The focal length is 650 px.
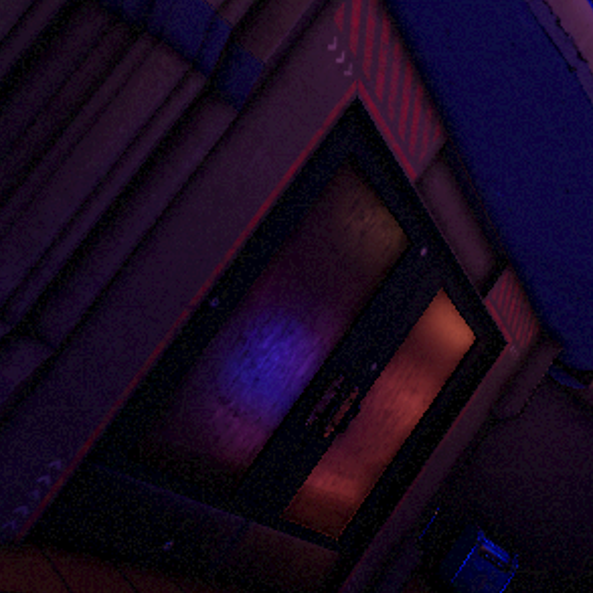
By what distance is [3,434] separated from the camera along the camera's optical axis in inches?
104

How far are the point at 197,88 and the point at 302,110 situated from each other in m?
0.56

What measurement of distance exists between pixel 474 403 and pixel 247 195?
3096 mm

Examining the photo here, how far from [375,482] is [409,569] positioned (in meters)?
1.04

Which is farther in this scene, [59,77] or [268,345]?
[268,345]

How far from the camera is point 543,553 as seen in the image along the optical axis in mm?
10935

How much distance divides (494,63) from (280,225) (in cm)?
124

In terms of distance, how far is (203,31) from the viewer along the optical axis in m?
2.52

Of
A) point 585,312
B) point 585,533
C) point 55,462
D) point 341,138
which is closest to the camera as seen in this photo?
point 55,462

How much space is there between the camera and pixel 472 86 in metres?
3.17

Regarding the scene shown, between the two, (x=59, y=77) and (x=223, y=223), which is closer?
(x=59, y=77)

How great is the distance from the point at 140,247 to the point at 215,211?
1.22 ft

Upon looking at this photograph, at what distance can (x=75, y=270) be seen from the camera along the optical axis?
2622mm

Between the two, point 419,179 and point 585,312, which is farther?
point 585,312

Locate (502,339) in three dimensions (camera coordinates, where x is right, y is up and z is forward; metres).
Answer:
(1.70, -0.36, 5.15)

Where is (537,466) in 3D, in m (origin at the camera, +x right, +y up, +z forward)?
(4.32, -3.05, 11.05)

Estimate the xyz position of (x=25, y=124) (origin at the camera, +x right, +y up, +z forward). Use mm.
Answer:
(-1031, 650, 2659)

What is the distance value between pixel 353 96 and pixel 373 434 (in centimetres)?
244

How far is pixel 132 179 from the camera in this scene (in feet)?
8.54

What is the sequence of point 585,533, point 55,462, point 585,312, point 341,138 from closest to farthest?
point 55,462 → point 341,138 → point 585,312 → point 585,533

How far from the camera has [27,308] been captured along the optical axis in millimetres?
2502

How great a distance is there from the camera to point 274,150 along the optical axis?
2.99m

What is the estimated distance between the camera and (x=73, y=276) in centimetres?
262
